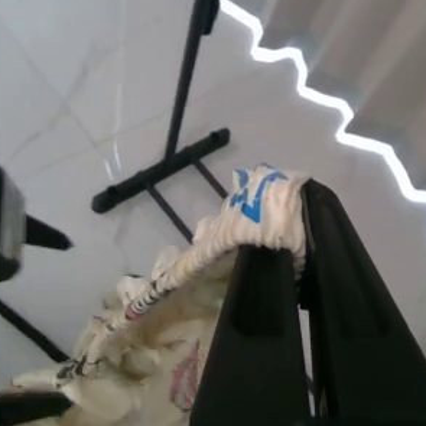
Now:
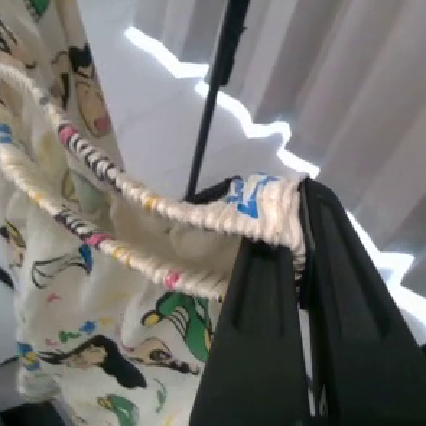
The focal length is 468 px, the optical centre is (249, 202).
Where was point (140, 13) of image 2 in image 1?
out of view
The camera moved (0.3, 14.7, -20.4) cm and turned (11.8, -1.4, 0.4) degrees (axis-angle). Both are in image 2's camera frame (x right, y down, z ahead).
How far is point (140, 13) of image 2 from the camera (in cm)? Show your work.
Same point in image 1: out of view, so can't triangulate
Depth by eye ≈ 178.9 cm
